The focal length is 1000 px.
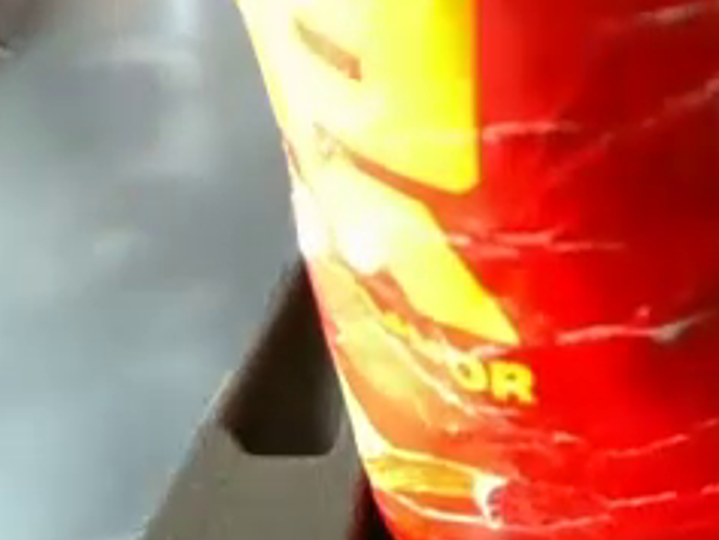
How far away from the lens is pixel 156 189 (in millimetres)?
266

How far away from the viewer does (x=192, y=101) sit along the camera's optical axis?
0.290 meters

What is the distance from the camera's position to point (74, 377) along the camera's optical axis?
0.227 meters

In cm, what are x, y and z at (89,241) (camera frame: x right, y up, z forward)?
(-6.5, 0.8, 25.6)

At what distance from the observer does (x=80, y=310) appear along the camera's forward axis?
241 mm

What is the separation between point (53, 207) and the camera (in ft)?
0.870

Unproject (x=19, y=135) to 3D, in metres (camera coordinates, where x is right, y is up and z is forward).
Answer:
(-0.092, 0.038, 0.287)

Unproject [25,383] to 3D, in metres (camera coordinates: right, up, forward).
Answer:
(-0.070, -0.024, 0.229)

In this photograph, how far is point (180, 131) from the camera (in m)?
0.281

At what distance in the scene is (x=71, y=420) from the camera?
0.220m

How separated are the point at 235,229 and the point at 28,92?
0.091 metres

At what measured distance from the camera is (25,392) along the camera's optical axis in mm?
227

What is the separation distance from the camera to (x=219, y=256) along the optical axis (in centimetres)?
24.6
